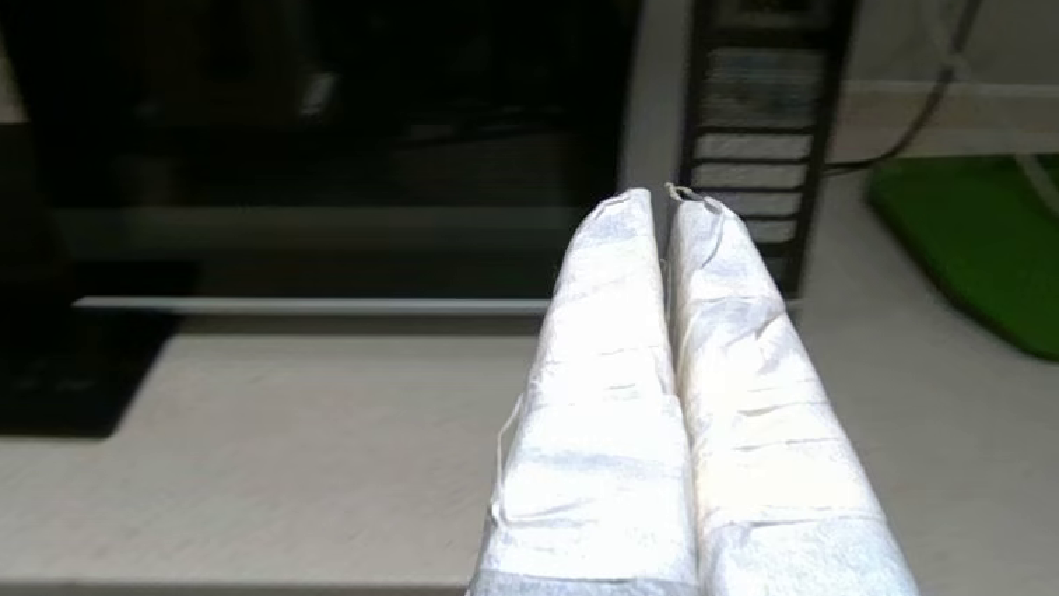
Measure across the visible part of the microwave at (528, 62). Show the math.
True size ~ 47.3 cm
Endpoints: (7, 62), (844, 62)
Apparent size = 844 - 7 = 837 px
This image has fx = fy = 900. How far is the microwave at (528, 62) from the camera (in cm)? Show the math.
Distance from the camera = focal length * true size / apparent size = 900 * 47.3 / 837 = 50.9 cm
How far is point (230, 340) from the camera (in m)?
0.615
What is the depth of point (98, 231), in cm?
56.2
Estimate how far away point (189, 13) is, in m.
0.488
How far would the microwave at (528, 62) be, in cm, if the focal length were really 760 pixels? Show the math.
Distance from the camera = focal length * true size / apparent size = 760 * 47.3 / 837 = 42.9 cm
